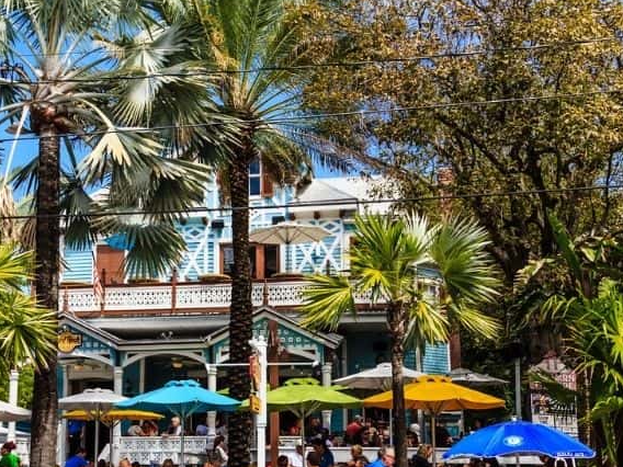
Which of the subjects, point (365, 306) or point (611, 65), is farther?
point (365, 306)

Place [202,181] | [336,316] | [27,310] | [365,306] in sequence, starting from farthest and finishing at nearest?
1. [365,306]
2. [202,181]
3. [27,310]
4. [336,316]

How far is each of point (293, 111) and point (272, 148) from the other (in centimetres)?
110

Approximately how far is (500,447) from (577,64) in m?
8.04

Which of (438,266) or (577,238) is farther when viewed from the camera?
(577,238)

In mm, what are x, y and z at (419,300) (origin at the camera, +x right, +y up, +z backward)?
(1278, -809, -12132)

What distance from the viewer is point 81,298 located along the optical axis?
2793cm

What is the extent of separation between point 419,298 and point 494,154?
9257mm

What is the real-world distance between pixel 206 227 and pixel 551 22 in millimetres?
14439

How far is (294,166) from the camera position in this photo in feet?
73.8

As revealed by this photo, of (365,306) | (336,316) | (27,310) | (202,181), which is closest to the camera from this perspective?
(336,316)

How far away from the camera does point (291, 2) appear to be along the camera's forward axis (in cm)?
2033

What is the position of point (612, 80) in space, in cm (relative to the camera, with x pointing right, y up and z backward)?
(537, 273, -1880)

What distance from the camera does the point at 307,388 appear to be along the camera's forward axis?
1903 centimetres

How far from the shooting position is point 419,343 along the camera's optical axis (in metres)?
13.2

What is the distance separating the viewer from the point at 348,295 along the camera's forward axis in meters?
12.1

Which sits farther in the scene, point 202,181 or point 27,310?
point 202,181

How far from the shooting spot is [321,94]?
66.1ft

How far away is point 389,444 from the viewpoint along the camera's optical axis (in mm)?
23236

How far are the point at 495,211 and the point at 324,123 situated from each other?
3990 mm

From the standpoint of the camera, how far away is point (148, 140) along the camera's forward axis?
17.4 metres

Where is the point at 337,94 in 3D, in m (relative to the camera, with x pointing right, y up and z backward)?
(0.48, 2.70, -19.94)

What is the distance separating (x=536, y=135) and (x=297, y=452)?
28.6 feet
